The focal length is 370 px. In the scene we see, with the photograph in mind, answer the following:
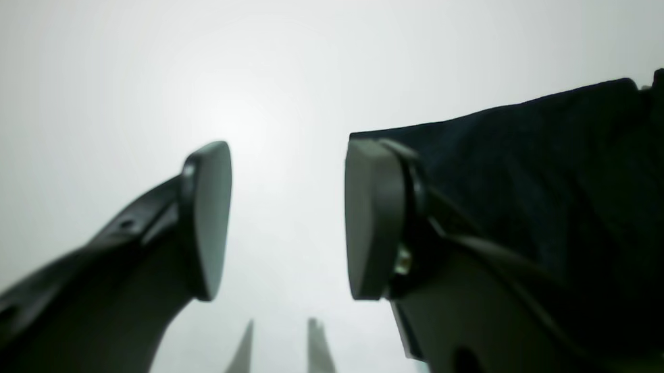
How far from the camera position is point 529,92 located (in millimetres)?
337

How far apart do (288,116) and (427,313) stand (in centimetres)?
27.6

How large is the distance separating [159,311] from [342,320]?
19.7cm

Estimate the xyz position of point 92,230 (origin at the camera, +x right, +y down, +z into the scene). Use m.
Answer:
(-0.203, 0.037, 0.292)

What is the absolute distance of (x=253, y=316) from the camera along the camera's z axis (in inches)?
10.23

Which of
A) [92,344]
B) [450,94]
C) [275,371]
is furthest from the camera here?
[450,94]

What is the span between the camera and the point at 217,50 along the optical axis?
1.236 feet

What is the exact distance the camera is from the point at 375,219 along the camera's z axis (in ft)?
0.281

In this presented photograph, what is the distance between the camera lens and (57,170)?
319mm

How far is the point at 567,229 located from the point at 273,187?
217mm

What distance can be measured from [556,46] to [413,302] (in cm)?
36.2

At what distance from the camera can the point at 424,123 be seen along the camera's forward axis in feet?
1.072

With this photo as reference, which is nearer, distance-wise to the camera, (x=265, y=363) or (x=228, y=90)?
(x=265, y=363)

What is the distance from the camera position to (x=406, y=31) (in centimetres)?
37.6

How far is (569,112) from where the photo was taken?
1.032ft

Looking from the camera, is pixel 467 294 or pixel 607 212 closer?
pixel 467 294

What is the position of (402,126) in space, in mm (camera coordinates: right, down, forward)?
(60, -52, 327)

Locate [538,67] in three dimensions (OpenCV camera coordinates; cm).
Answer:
(18.3, -10.6, 34.9)

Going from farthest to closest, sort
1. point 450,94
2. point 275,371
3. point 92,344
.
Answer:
point 450,94
point 275,371
point 92,344

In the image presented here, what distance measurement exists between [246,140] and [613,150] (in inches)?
11.41

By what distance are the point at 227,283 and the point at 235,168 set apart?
10.0 cm

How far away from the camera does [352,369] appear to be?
0.799 ft
